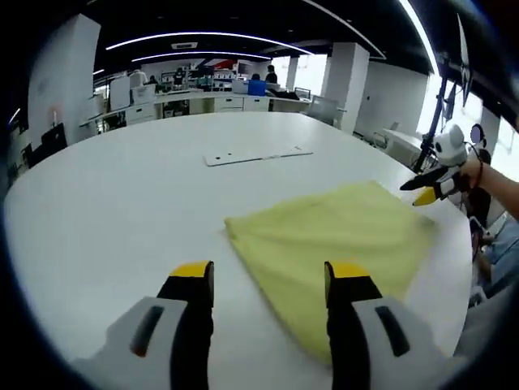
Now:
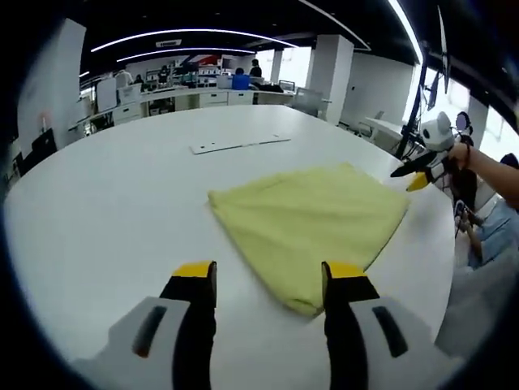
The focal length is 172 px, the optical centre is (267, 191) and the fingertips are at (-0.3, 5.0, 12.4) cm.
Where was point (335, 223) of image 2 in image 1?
[359, 254]
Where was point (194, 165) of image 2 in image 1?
[208, 178]
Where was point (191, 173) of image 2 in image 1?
[205, 189]
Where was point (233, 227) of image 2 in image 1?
[255, 264]
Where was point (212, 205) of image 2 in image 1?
[230, 236]
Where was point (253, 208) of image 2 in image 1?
[278, 240]
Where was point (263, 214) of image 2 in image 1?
[290, 248]
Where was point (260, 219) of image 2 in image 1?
[286, 255]
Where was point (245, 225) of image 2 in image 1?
[269, 263]
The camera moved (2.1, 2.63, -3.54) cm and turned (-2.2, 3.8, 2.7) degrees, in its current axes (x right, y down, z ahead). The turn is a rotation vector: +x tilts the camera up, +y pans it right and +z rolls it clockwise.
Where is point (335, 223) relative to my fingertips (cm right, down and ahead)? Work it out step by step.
Same point in image 1: (359, 254)
Lens distortion: too large to triangulate
Estimated depth ~ 23.3 cm
Right of the camera ~ 9.9 cm
Down from the camera ~ 4.6 cm
Offset = (right, down, depth) - fingertips = (9.9, 4.6, 23.3) - (-0.3, 5.0, 12.4) = (10.2, -0.4, 10.9) cm
Between the fingers? no
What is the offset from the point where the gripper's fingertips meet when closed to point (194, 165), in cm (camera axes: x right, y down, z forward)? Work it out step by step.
Same point in image 1: (208, 178)
Lens distortion: too large to triangulate
Estimated depth ~ 32.5 cm
Right of the camera ~ -14.9 cm
Down from the camera ~ -5.3 cm
Offset = (right, down, depth) - fingertips = (-14.9, -5.3, 32.5) - (-0.3, 5.0, 12.4) = (-14.6, -10.3, 20.1) cm
Between the fingers? no
